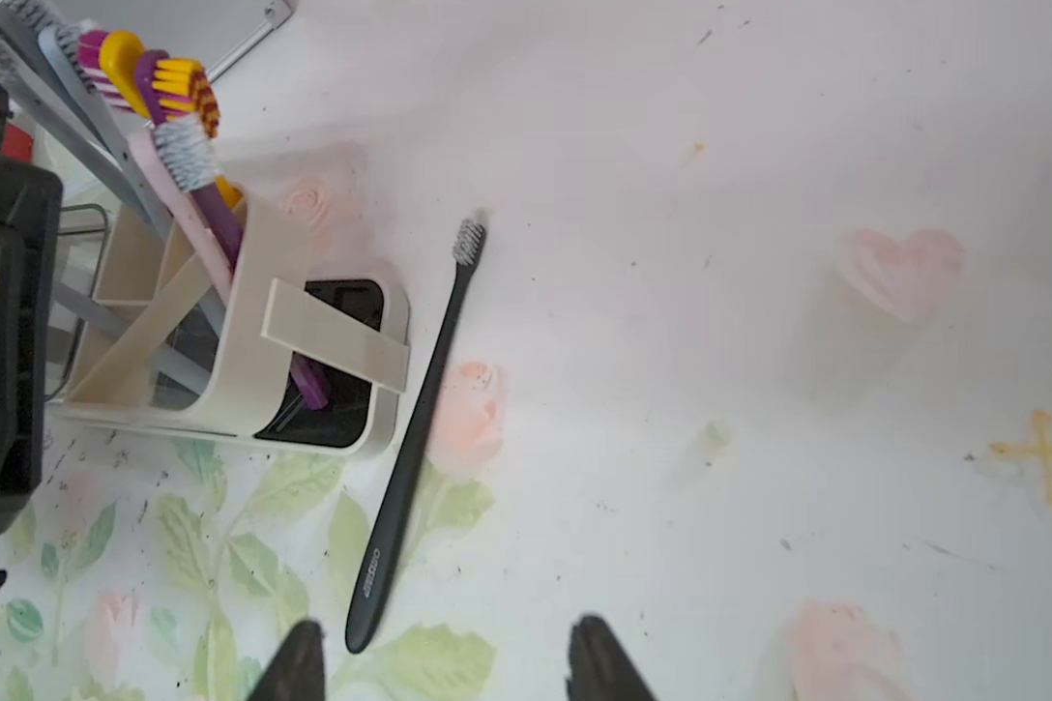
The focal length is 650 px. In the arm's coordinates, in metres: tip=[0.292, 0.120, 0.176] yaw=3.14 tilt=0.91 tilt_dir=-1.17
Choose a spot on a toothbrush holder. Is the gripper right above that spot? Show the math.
Toothbrush holder: pixel (271, 255)
Where the gripper would land: (655, 576)
Error right in the image: about -0.107 m
Error up in the image: about 0.100 m
Image right, in the arm's axes = (cos(yaw), sin(yaw)) = (cos(3.14), sin(3.14)) = (-1.000, 0.002)
Image up, in the arm's axes = (-sin(yaw), cos(yaw)) = (-0.002, -1.000)
Move = error right * image right + error up * image up = -0.107 * (-1.000, 0.002) + 0.100 * (-0.002, -1.000) = (0.107, -0.100) m
New position = tip + move = (0.292, 0.120) + (0.107, -0.100) = (0.399, 0.020) m
Length of the move = sqrt(0.107^2 + (-0.100)^2) = 0.146 m
Lined up (within 0.02 m)? 0.146 >= 0.02, so no
